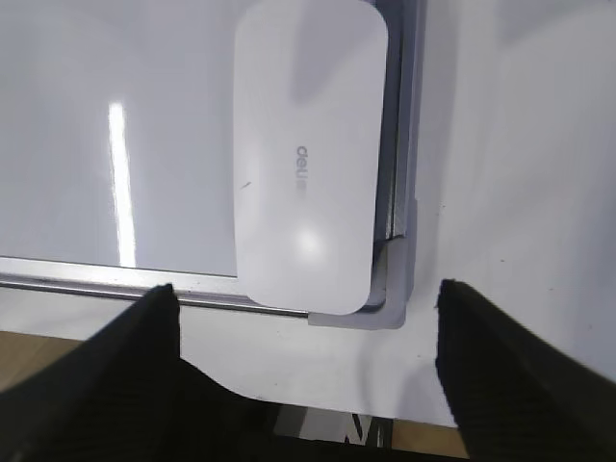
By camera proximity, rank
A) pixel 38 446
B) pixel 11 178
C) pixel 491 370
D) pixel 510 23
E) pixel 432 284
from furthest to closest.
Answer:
pixel 11 178, pixel 432 284, pixel 510 23, pixel 491 370, pixel 38 446

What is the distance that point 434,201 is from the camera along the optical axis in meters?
0.230

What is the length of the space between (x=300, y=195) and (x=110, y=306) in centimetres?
15.3

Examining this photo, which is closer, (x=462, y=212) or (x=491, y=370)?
(x=491, y=370)

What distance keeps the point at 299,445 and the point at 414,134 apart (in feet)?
0.646

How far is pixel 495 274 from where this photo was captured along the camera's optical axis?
0.762 ft

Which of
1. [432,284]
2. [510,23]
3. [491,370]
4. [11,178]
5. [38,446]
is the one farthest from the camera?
[11,178]

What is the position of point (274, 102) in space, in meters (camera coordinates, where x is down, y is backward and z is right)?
(-0.046, -0.195, -0.015)

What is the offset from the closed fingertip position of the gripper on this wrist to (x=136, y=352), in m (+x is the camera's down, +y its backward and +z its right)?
(0.002, 0.028, -0.033)

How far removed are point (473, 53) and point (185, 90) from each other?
13.8cm

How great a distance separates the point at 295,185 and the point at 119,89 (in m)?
0.116

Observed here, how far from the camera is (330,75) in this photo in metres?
0.188

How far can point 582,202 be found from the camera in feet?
0.707

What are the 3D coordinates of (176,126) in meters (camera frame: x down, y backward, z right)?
(-0.045, -0.245, -0.069)

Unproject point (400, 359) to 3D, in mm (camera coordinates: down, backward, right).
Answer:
(79, -255, 49)

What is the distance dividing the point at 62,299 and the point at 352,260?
0.622 feet

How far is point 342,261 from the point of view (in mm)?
204

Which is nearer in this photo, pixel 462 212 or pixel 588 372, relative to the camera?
pixel 588 372

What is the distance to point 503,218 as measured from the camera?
22.5cm

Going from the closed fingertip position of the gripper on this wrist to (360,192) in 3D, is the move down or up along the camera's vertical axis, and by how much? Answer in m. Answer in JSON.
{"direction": "up", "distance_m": 0.034}

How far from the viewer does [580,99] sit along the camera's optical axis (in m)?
0.205

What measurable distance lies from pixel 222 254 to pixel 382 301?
89mm

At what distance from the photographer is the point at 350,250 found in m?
0.202

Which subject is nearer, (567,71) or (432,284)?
(567,71)

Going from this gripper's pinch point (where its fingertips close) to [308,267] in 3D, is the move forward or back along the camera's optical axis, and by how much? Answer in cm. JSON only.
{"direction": "forward", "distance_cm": 8.7}

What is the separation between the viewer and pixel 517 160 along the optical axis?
217 millimetres

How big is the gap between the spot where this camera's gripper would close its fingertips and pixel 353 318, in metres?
0.120
